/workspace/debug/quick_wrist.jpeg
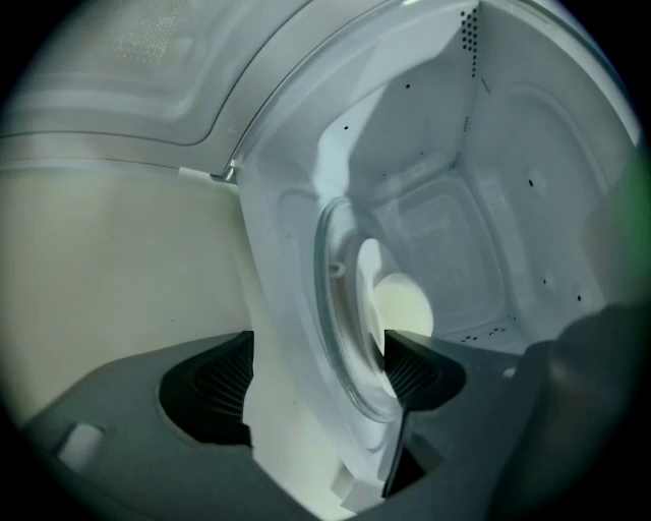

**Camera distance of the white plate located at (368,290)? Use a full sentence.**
From the viewpoint of this photo, the white plate located at (368,290) is 0.118 meters away.

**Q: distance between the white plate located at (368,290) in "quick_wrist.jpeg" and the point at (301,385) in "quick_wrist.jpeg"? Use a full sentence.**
The straight-line distance between the white plate located at (368,290) in "quick_wrist.jpeg" and the point at (301,385) in "quick_wrist.jpeg" is 0.087 meters.

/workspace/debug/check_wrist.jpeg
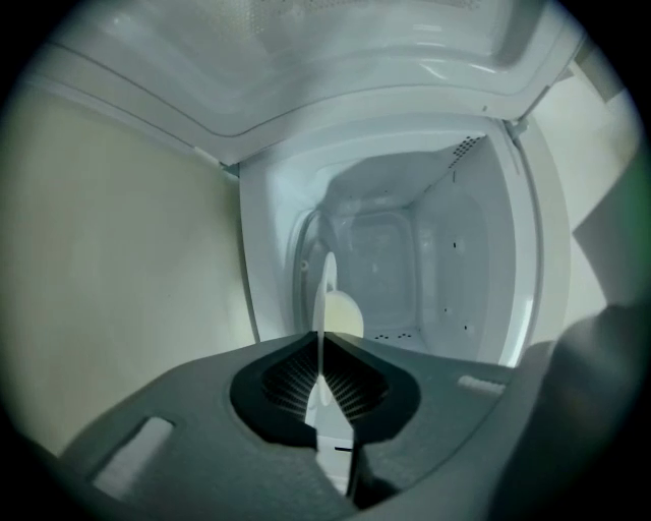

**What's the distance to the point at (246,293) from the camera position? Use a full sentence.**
From the look of it, the point at (246,293) is 0.139 meters from the camera.

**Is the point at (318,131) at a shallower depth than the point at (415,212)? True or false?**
true

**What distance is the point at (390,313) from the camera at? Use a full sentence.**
The point at (390,313) has a depth from the camera of 0.334 meters.

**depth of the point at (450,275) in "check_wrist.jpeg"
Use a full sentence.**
The point at (450,275) in "check_wrist.jpeg" has a depth from the camera of 0.198 meters.

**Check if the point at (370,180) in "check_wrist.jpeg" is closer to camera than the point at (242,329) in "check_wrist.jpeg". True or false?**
false

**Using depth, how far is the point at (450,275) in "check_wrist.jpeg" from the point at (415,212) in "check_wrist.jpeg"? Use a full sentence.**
The point at (415,212) in "check_wrist.jpeg" lies at a distance from the point at (450,275) in "check_wrist.jpeg" of about 0.147 meters.

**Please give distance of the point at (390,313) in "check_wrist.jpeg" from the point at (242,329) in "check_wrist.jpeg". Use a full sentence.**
The vector from the point at (390,313) in "check_wrist.jpeg" to the point at (242,329) in "check_wrist.jpeg" has a length of 0.319 meters.

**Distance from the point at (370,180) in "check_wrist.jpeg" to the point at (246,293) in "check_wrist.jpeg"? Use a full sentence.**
Measured point to point, the point at (246,293) in "check_wrist.jpeg" and the point at (370,180) in "check_wrist.jpeg" are 0.220 meters apart.

